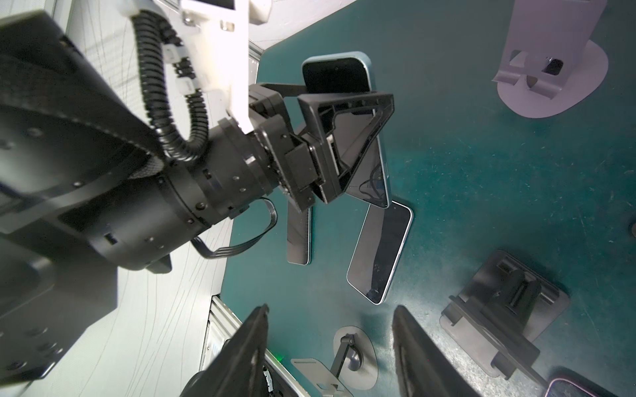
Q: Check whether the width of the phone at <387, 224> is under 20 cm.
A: yep
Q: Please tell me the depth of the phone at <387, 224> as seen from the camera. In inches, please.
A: The phone at <387, 224> sits about 13.6 in away.
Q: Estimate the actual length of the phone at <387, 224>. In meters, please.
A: Around 0.148 m, longest side.
